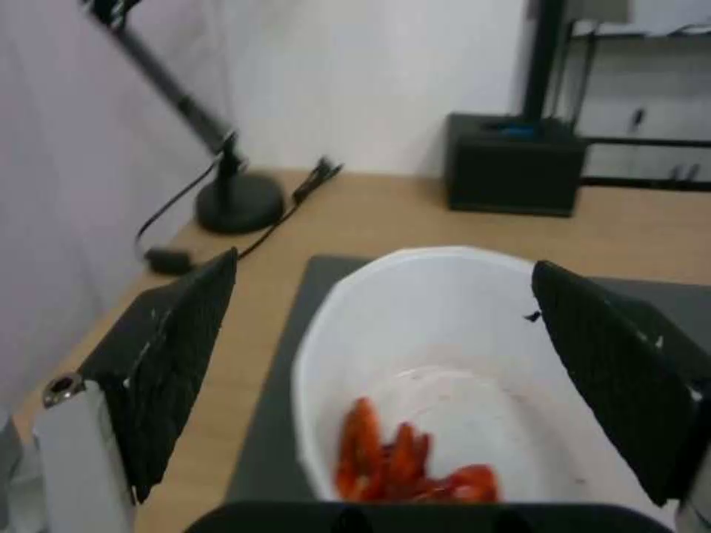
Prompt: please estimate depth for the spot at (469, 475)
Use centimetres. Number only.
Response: 24

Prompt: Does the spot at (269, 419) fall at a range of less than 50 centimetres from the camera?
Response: Yes.

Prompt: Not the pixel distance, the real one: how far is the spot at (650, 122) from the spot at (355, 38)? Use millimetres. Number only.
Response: 2975

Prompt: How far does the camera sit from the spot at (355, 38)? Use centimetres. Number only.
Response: 64

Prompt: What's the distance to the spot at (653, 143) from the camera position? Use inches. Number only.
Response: 105

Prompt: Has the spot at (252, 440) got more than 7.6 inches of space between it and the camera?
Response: Yes.

